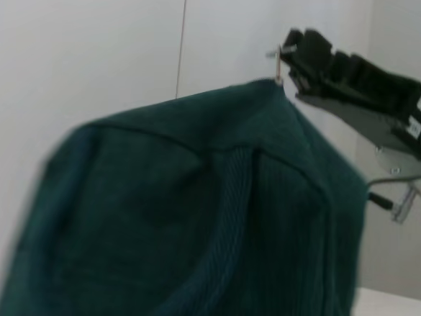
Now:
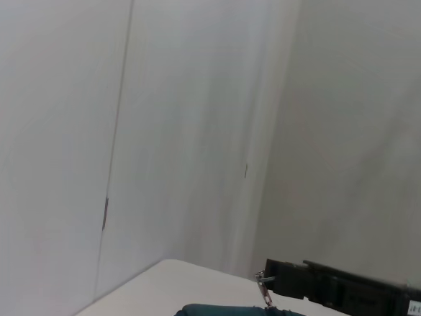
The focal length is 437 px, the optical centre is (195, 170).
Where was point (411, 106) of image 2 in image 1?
out of view
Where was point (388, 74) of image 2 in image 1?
out of view
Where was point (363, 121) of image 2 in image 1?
out of view
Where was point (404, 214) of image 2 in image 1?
out of view
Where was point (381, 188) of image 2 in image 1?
out of view
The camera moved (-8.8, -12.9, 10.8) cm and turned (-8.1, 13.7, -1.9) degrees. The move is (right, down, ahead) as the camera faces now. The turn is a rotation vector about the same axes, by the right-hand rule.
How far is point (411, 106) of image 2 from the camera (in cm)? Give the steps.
Match in image 1: out of view, so can't triangulate
Estimated depth ≈ 142.0 cm
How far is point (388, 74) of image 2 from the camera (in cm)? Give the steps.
Match in image 1: out of view, so can't triangulate
Estimated depth ≈ 143.7 cm
